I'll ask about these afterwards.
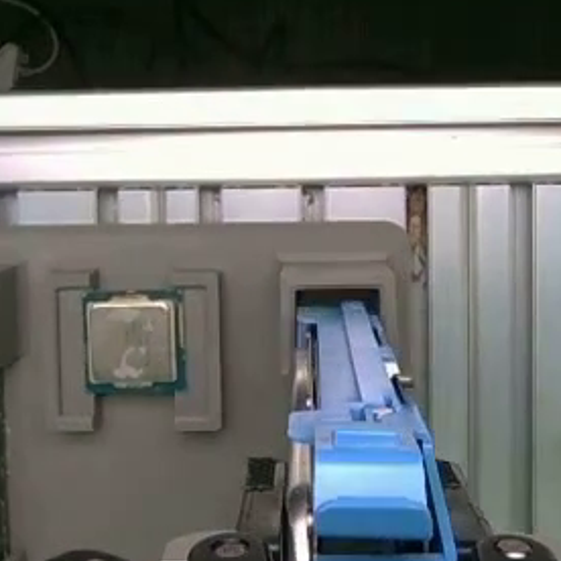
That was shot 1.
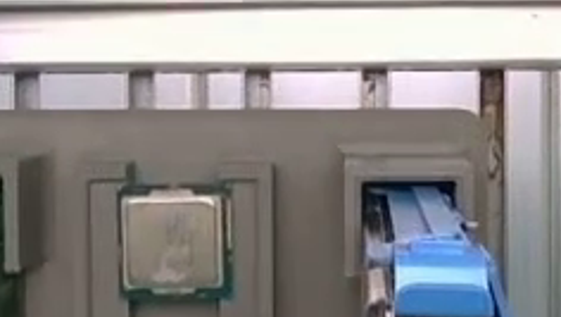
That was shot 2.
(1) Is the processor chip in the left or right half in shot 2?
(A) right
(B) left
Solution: (B)
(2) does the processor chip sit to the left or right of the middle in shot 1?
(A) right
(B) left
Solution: (B)
